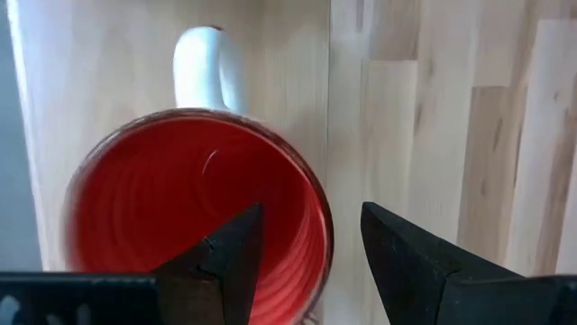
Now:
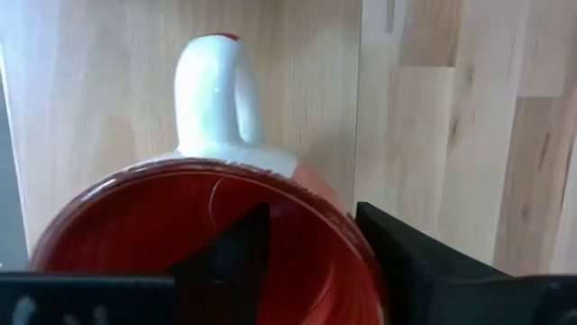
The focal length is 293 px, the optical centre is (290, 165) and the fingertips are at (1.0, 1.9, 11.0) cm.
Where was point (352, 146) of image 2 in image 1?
[324, 129]
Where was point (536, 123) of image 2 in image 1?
[490, 109]
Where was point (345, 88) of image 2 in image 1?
[318, 76]
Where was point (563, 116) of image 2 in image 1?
[512, 104]
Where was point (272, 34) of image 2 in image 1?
[256, 34]
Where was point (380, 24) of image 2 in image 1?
[350, 25]
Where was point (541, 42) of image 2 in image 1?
[491, 39]
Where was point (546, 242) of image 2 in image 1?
[504, 216]
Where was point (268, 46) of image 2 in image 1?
[252, 43]
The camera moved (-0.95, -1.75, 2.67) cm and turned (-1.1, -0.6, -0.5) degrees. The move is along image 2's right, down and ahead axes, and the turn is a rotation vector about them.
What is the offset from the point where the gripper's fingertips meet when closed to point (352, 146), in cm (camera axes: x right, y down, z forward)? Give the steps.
Match in image 1: (324, 129)
Lens distortion: small
With the camera's turn undone = (324, 129) rotated by (1.1, 0.6, 0.5) degrees = (328, 124)
Disparity in x = 328 − 352 = -24 px
Pixels from centre = 328 − 290 = 38 px
Depth = (focal length × move right − pixels from centre × move ahead) / disparity = (293 × (-0.95) − 38 × 2.67) / (-24) = (-278.35 − 101.46) / (-24) = -379.81 / (-24) = 15.8 cm
Right of the camera = (x − centre x) × depth / focal length = (352 − 290) × 15.8 / 293 = 3.3 cm
Down from the camera = (y − centre y) × depth / focal length = (146 − 165) × 15.8 / 293 = -1.0 cm
From the fingertips = (right, down, depth) − fingertips = (3.3, -1.0, 15.8) − (1.0, 1.9, 11.0) = (2.3, -2.9, 4.8) cm
Between the fingers? no
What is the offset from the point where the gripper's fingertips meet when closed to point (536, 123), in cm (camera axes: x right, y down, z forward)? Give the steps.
Match in image 1: (490, 109)
Lens distortion: small
With the camera's turn undone = (490, 109) rotated by (1.1, 0.6, 0.5) degrees = (496, 105)
Disparity in x = 496 − 536 = -40 px
Pixels from centre = 496 − 290 = 206 px
Depth = (focal length × move right − pixels from centre × move ahead) / disparity = (293 × (-0.95) − 206 × 2.67) / (-40) = (-278.35 − 550.02) / (-40) = -828.37 / (-40) = 20.7 cm
Right of the camera ≈ 17.6 cm
Down from the camera ≈ -3.0 cm
From the fingertips = (right, down, depth) − fingertips = (17.6, -3.0, 20.7) − (1.0, 1.9, 11.0) = (16.6, -4.9, 9.7) cm
Between the fingers? no
